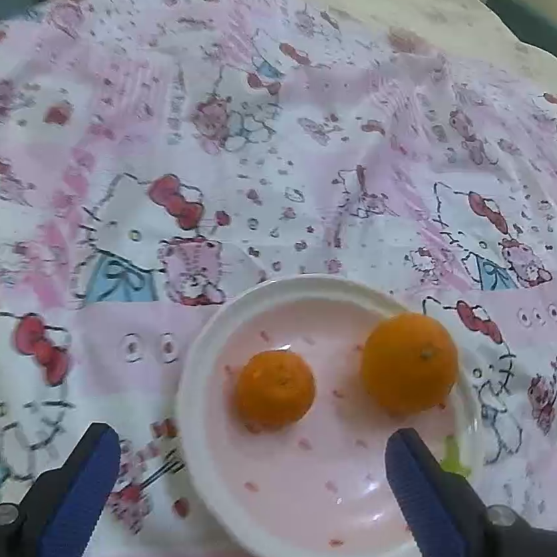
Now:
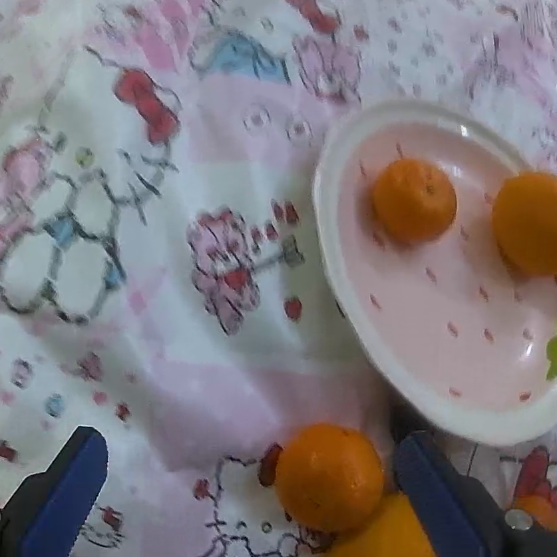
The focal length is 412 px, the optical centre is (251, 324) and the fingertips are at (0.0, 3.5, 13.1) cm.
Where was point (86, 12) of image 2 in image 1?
out of view
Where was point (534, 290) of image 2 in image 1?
[415, 422]
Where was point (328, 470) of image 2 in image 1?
out of view
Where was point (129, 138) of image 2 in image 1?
[31, 386]
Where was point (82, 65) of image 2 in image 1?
out of view
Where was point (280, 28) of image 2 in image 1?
[147, 236]
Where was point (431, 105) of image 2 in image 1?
[290, 281]
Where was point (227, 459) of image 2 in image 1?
out of view
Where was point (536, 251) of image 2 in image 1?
[405, 394]
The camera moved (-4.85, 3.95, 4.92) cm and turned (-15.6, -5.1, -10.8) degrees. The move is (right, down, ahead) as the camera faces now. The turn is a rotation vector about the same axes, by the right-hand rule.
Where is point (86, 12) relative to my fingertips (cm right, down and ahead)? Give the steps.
In image 1: out of view, so can't triangulate
Estimated depth ≈ 17.2 cm
Right of the camera ≈ -9.5 cm
Down from the camera ≈ -18.0 cm
From the fingertips = (right, down, depth) − fingertips = (-9.5, -18.0, 17.2) − (0.0, 3.5, 13.1) = (-9.5, -21.5, 4.1) cm
Between the fingers? no
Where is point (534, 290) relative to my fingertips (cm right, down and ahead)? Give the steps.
In image 1: (415, 422)
Lens distortion: too large to triangulate
Estimated depth ≈ 21.5 cm
Right of the camera ≈ 17.9 cm
Down from the camera ≈ -2.1 cm
From the fingertips = (right, down, depth) − fingertips = (17.9, -2.1, 21.5) − (0.0, 3.5, 13.1) = (17.9, -5.6, 8.4) cm
Between the fingers? no
